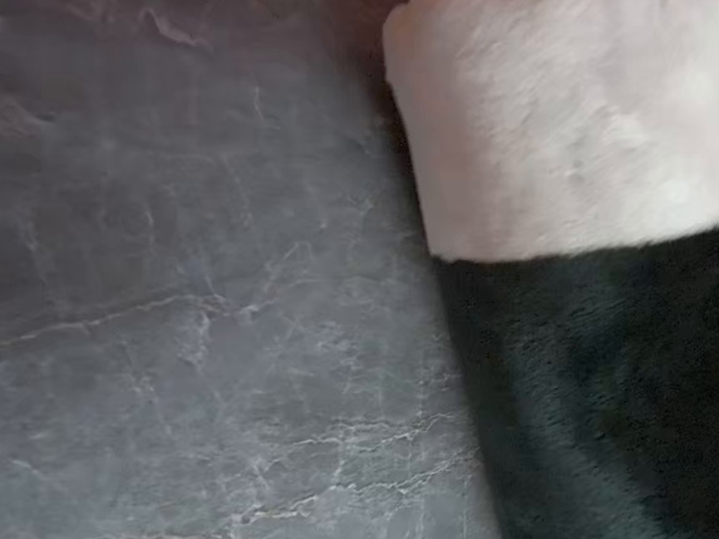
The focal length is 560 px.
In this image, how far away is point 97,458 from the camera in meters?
0.162

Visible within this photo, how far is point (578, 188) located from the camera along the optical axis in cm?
14.8

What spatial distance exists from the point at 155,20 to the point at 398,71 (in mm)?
61

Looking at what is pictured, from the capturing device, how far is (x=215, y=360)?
176 millimetres

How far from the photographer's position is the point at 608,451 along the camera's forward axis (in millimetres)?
160

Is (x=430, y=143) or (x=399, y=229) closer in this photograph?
(x=430, y=143)

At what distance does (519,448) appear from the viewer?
176 millimetres

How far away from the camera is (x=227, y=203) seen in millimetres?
178

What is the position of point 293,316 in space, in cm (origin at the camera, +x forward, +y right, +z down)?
(18.6, -1.8, 1.5)

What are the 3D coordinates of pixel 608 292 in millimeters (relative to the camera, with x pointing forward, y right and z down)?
(151, 72, 6)

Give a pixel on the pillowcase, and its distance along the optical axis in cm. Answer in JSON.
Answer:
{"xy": [603, 291], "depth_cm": 15.1}

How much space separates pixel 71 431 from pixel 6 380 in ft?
0.057

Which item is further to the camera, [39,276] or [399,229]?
[399,229]

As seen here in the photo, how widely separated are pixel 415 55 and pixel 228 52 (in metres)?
0.051

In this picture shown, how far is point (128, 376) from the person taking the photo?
165 millimetres

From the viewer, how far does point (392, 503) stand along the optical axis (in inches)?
8.03
